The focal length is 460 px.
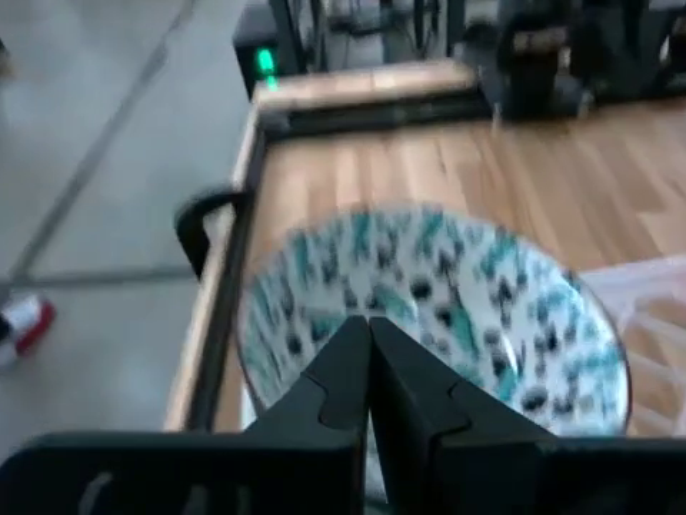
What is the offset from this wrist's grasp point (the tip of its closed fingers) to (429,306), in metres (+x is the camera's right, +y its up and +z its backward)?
(0.029, -0.001, -0.089)

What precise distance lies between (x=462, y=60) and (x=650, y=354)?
52.2 cm

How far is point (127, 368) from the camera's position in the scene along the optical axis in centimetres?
143.3

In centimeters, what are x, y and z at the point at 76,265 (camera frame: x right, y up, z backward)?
(-106.2, -3.1, -180.9)

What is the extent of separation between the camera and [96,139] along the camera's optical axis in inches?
98.64

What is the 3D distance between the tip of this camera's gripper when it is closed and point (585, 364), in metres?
0.083

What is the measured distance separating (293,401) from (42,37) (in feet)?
16.335

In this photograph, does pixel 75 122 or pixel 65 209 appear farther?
pixel 75 122

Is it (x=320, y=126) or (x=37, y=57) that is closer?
(x=320, y=126)

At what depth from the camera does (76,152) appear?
8.034 ft

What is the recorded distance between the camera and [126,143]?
2435 mm

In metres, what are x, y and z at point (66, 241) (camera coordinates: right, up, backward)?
(-1.174, 0.070, -1.928)

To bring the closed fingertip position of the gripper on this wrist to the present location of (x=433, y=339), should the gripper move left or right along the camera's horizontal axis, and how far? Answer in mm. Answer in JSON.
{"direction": "right", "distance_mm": 30}

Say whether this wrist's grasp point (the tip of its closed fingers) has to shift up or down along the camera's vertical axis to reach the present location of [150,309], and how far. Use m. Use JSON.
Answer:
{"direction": "down", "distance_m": 0.161}

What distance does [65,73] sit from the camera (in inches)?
128.63

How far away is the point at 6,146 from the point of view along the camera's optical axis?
2600 millimetres

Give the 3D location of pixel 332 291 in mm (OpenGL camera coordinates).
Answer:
(-5, -14, -195)

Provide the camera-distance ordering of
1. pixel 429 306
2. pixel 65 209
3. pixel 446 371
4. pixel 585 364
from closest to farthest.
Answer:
1. pixel 446 371
2. pixel 585 364
3. pixel 429 306
4. pixel 65 209

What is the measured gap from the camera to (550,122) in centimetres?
60.8

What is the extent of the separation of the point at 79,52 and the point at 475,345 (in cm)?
427.2

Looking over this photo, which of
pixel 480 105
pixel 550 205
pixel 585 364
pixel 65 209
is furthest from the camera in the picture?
pixel 65 209

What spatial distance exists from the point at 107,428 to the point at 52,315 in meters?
0.577

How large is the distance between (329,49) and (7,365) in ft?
7.024

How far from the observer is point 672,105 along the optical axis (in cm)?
59.9

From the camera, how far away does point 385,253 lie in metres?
0.200

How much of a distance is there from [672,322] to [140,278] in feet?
5.484

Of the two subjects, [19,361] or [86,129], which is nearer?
[19,361]
